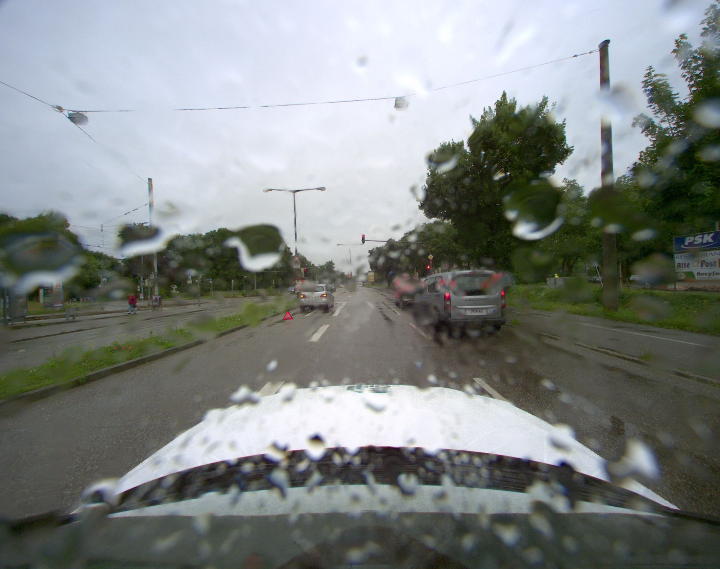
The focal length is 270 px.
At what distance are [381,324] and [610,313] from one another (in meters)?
7.97

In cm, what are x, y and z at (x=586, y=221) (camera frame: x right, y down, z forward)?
(4088, -1129, 4978)

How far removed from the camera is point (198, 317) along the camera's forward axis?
426 inches

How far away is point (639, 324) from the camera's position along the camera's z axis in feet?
26.3

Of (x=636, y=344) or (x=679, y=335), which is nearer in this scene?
(x=636, y=344)

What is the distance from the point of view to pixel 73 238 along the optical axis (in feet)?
175

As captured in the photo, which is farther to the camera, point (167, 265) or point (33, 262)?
point (167, 265)

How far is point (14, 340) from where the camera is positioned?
10432mm

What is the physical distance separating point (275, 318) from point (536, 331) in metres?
9.27

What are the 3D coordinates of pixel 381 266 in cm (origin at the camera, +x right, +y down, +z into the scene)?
(391, -393, 6458)

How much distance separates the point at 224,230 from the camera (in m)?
68.5

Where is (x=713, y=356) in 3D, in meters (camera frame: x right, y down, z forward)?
(6.10, 1.27, 4.72)

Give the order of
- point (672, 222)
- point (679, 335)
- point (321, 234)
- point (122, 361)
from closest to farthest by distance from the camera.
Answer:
point (122, 361) < point (679, 335) < point (672, 222) < point (321, 234)

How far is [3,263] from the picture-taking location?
43.7 m

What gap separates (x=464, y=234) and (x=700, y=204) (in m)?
11.9

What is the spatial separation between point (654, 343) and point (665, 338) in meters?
0.65

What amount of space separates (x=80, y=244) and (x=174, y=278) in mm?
20369

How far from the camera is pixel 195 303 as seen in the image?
102ft

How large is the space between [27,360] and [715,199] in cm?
1404

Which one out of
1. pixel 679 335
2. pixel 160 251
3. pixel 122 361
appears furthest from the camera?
pixel 160 251

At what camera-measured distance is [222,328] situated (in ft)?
29.2

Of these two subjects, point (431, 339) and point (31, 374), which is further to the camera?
point (431, 339)

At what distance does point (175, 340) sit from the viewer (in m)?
7.00
